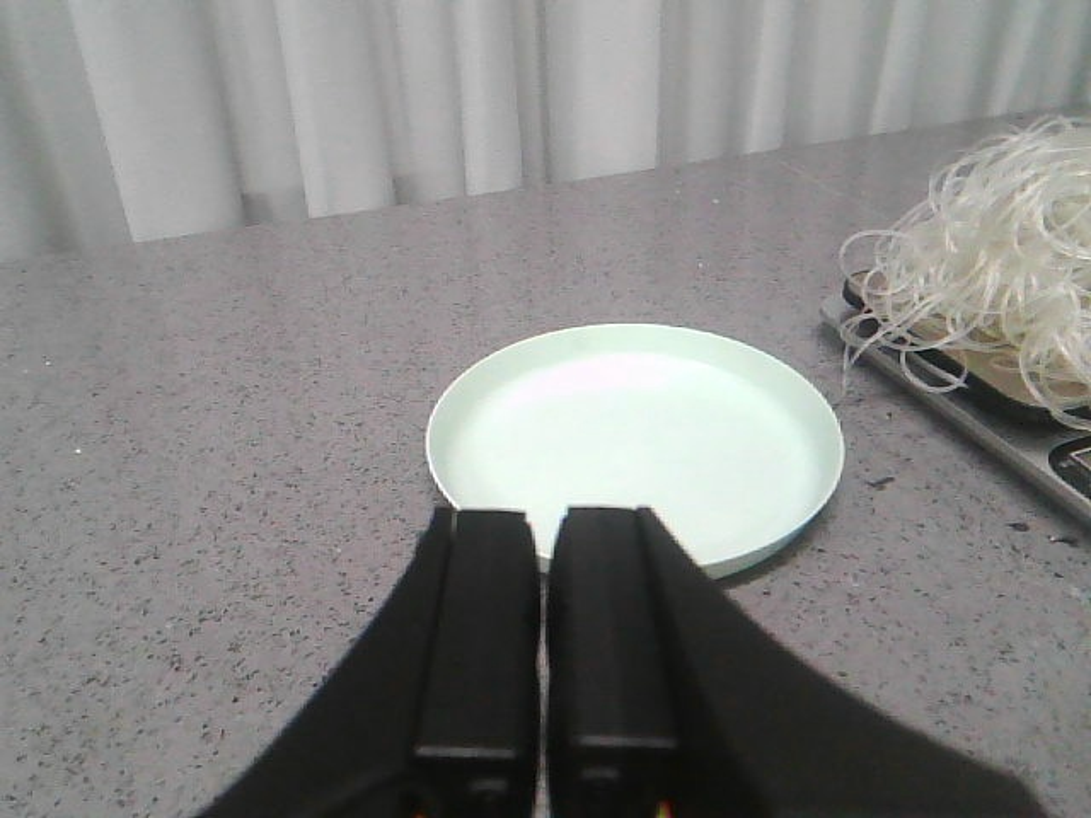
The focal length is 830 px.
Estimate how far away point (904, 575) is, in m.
0.319
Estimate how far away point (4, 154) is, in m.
0.609
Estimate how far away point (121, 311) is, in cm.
54.1
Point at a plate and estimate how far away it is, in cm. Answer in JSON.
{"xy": [679, 421], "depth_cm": 40.3}
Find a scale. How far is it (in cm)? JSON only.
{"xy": [1047, 452], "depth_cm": 34.6}
